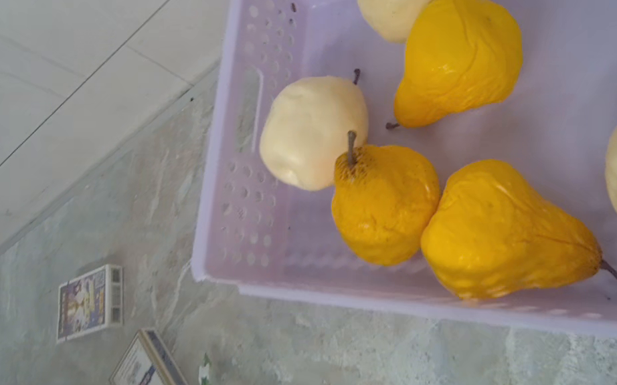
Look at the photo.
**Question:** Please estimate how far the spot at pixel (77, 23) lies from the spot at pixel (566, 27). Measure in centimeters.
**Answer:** 40.9 centimeters

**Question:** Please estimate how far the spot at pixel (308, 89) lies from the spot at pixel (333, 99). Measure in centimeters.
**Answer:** 1.9 centimeters

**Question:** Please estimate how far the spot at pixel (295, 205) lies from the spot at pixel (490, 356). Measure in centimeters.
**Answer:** 18.2 centimeters

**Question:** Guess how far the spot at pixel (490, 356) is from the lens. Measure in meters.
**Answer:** 0.274 meters

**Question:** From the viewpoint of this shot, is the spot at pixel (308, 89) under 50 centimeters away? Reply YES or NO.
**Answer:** YES

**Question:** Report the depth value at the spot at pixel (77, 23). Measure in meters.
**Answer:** 0.423 meters

